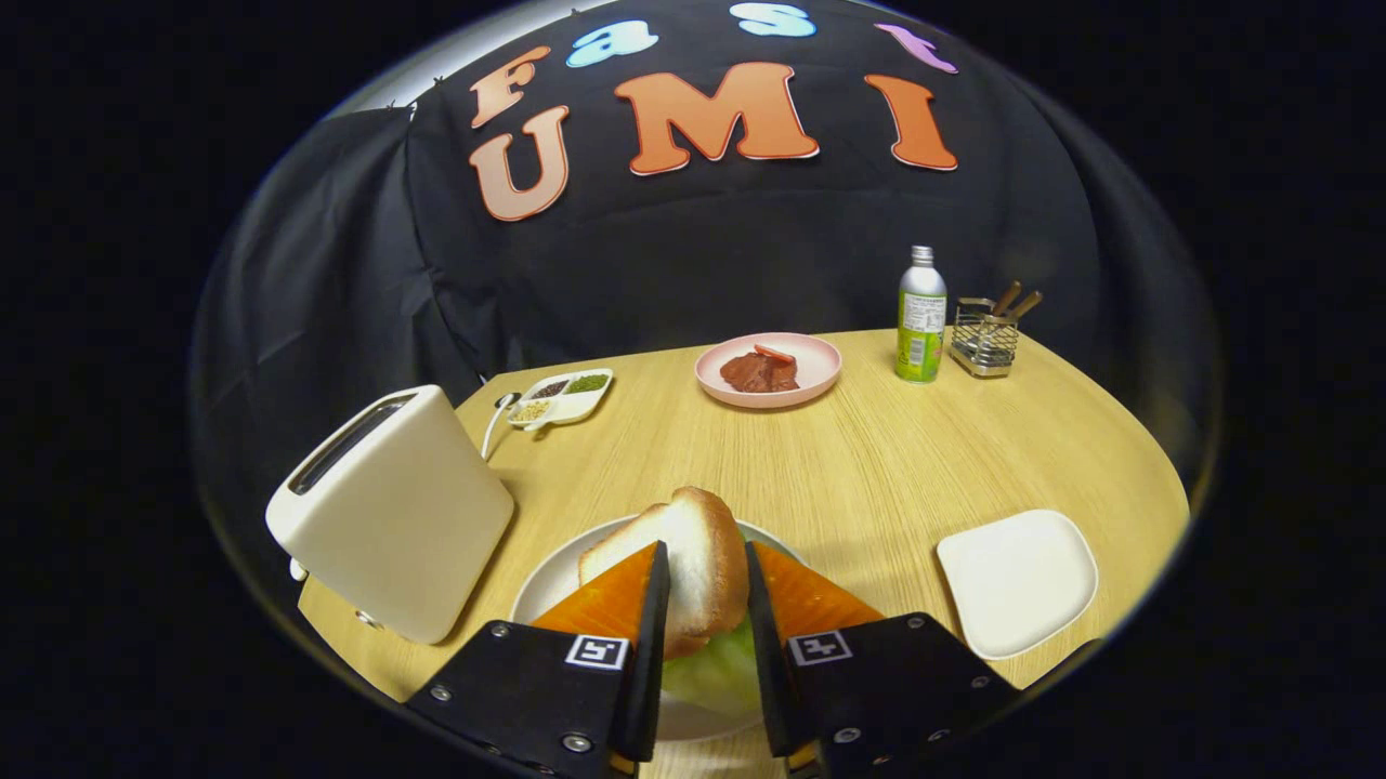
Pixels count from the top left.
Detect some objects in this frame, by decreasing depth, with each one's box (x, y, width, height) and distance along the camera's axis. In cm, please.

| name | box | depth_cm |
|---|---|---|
| pink plate | [695, 332, 146, 77] | 51.2 |
| white divided tray | [507, 369, 107, 62] | 49.4 |
| red meat slice | [720, 353, 78, 40] | 47.1 |
| metal wire basket | [949, 298, 70, 79] | 37.4 |
| green bottle | [895, 246, 51, 138] | 35.2 |

